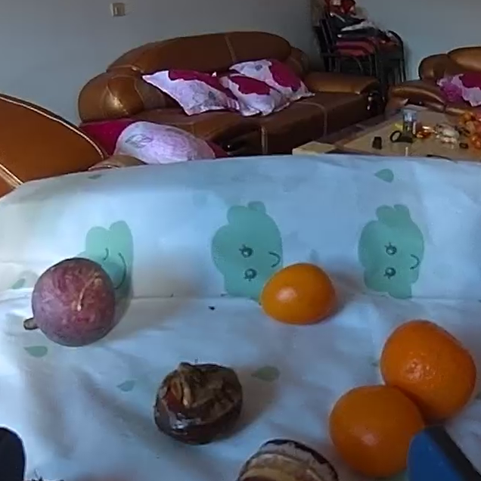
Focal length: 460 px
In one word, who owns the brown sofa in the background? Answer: Unknown
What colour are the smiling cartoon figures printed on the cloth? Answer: The smiling cartoon figures are green.
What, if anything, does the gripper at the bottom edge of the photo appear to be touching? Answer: Its blue tip at the lower right appears to be at or against an orange citrus fruit, though the photo doesn't clearly show whether they touch.
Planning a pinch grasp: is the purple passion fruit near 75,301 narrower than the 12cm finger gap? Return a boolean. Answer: True
